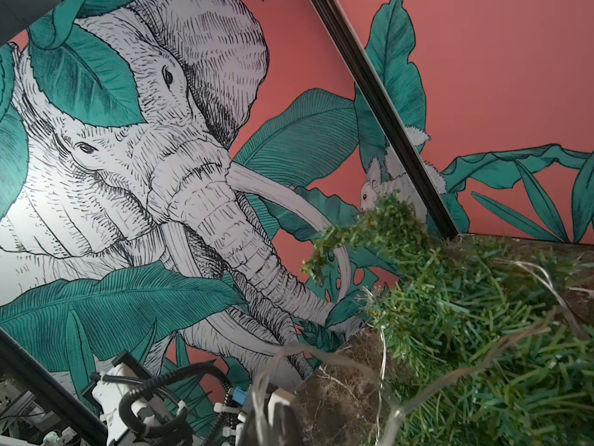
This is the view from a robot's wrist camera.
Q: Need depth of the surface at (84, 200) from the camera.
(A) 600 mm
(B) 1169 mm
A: A
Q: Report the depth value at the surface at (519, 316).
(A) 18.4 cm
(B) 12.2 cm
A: A
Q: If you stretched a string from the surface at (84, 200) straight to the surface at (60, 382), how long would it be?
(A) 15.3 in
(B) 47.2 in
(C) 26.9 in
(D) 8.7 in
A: A
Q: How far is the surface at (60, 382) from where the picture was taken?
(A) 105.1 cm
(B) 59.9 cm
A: B
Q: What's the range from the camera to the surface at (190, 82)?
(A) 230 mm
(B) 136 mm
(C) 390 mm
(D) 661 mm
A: D
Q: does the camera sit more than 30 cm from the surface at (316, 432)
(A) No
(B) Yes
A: B
